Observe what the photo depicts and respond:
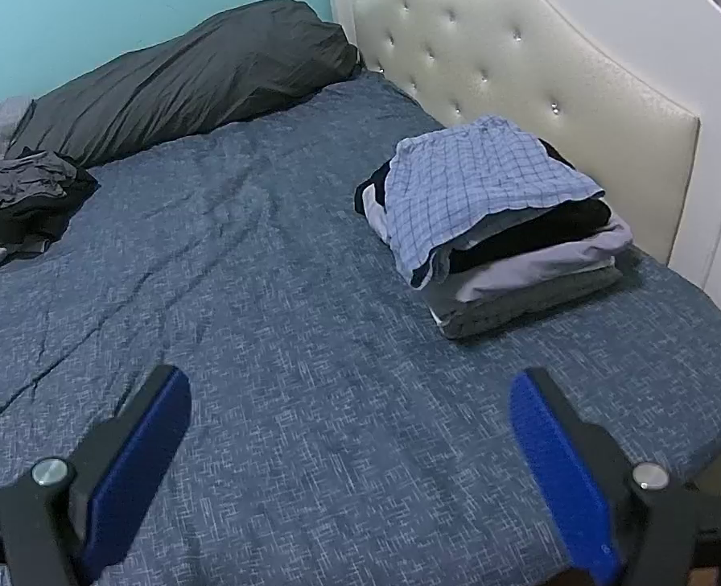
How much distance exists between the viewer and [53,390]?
587 millimetres

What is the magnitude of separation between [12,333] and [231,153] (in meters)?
0.629

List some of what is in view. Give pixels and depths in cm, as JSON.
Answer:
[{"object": "dark grey rolled duvet", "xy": [159, 92], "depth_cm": 110.1}]

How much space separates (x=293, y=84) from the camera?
3.864ft

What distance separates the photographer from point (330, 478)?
0.456 meters

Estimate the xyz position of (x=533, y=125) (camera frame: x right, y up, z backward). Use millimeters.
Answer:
(290, 271, -751)

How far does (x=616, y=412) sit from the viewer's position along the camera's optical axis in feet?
1.442

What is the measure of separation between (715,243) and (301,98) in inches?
41.05

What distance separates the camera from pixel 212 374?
1.958ft

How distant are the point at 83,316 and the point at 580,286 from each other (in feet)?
2.350

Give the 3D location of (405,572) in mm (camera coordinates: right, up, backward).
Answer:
(39, -237, -370)

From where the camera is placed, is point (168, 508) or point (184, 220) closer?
point (168, 508)

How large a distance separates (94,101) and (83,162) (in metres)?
0.169

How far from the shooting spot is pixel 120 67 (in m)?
1.148

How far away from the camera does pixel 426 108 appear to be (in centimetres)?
107.9

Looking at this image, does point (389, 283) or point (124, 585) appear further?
point (389, 283)

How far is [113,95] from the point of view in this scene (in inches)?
43.00

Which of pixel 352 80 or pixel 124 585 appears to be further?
pixel 352 80
